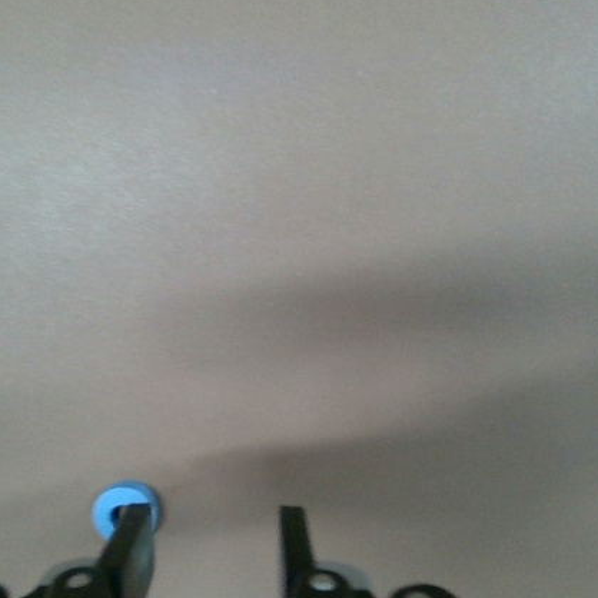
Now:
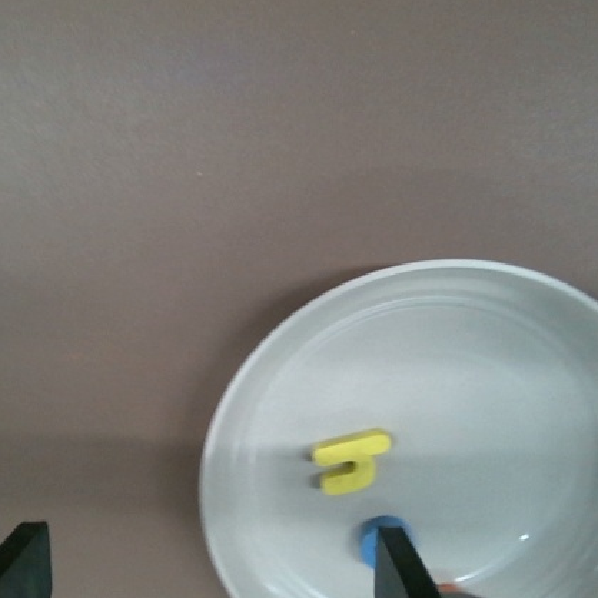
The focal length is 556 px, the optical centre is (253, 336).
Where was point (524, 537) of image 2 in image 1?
out of view
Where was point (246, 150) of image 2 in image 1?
out of view
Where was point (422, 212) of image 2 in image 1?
out of view
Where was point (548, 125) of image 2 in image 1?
out of view
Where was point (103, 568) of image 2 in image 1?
out of view
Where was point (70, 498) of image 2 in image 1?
[580, 461]
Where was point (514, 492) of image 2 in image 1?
out of view
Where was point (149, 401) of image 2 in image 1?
out of view
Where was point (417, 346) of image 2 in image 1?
out of view
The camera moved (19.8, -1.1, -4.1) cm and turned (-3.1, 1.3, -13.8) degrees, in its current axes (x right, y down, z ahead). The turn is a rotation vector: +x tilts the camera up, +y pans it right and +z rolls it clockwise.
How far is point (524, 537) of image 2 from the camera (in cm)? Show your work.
Match in image 1: out of view, so can't triangulate
Estimated depth ≈ 25.1 cm
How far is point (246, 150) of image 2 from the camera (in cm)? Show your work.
Match in image 1: out of view, so can't triangulate
Estimated depth ≈ 22.7 cm
